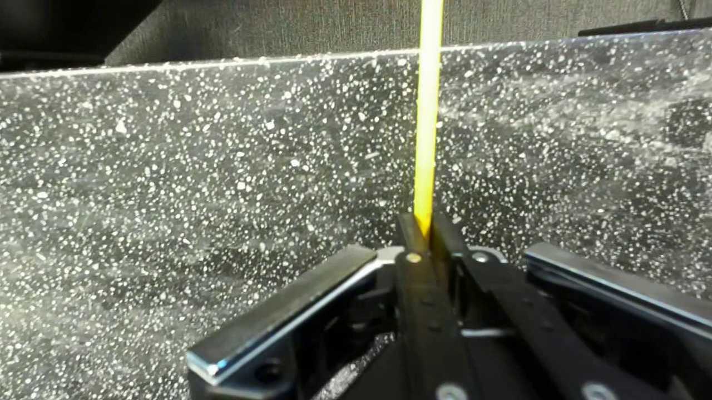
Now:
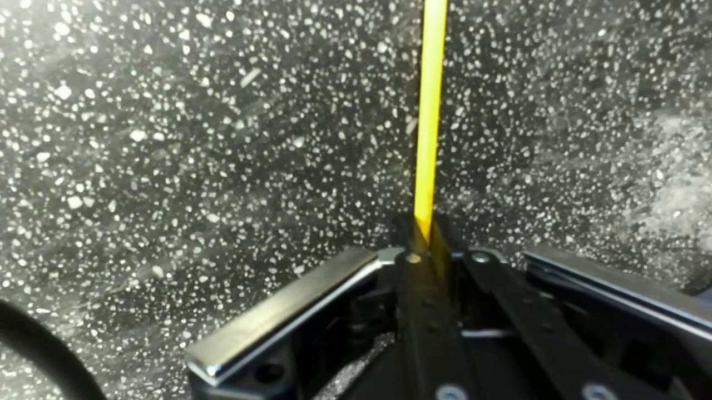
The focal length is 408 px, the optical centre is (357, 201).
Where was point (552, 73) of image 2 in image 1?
[560, 224]
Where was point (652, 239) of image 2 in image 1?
hidden
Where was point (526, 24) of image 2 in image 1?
[552, 188]
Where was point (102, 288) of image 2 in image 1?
[228, 244]
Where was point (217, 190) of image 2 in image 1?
[324, 213]
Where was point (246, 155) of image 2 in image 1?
[350, 199]
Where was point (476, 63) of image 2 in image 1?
[512, 199]
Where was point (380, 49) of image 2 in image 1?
[456, 169]
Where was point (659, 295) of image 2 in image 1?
on the gripper
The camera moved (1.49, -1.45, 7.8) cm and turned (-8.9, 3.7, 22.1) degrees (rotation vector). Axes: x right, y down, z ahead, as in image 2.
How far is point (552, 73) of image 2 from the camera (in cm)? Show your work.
Same point in image 1: (560, 224)
Lens distortion: small
Without the rotation = (560, 224) rotated by (8.9, -3.7, -22.1) degrees = (514, 90)
Disparity in x = 514 - 552 = -38 px
Pixels from centre = 514 - 357 = 157 px
Depth = (focal length * move right - pixels from centre * move ahead) / disparity = (408 * 1.49 - 157 * 7.8) / (-38) = (607.92 - 1224.6) / (-38) = -616.68 / (-38) = 16.2 cm
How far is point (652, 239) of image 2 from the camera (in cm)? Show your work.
Same point in image 1: hidden, so can't triangulate
Depth ~ 21.1 cm
